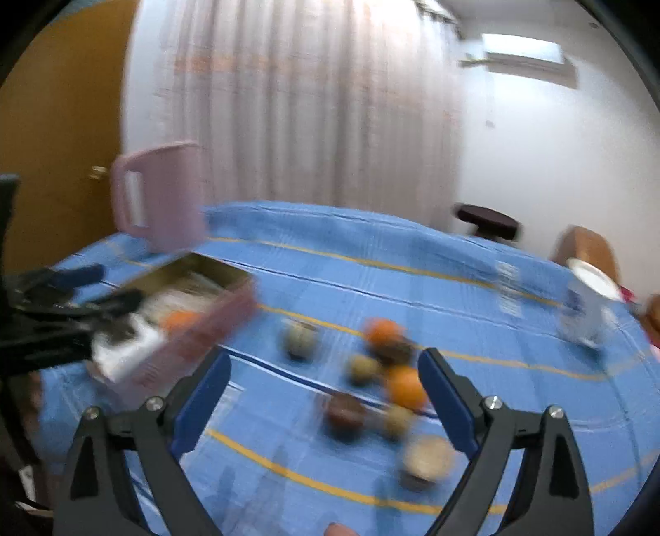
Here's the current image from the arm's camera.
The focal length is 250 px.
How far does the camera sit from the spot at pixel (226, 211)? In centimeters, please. 52.5 cm
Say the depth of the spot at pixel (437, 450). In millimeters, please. 122 mm
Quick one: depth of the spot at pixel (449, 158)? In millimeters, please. 1959 mm
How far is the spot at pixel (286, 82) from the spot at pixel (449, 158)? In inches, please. 67.7 in
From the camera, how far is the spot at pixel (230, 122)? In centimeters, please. 88.6 cm
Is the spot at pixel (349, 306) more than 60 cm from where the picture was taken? no
